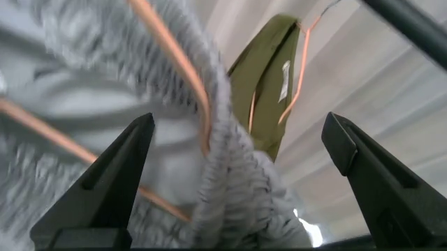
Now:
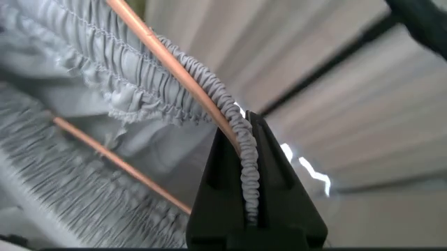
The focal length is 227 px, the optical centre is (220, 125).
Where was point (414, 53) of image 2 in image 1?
out of view
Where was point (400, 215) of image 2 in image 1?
out of view
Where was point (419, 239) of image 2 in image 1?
out of view
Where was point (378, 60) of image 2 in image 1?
out of view
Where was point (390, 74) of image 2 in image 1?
out of view
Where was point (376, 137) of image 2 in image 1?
out of view
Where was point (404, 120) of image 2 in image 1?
out of view
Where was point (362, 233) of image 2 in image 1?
out of view
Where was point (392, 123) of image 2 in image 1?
out of view
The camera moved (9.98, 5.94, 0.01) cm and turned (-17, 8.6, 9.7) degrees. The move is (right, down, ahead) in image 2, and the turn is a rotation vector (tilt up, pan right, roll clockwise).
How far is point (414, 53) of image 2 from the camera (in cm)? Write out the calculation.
Same point in image 1: out of view, so can't triangulate
Estimated depth ≈ 81.1 cm
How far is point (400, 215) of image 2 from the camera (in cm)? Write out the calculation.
Same point in image 1: out of view, so can't triangulate
Estimated depth ≈ 105.5 cm
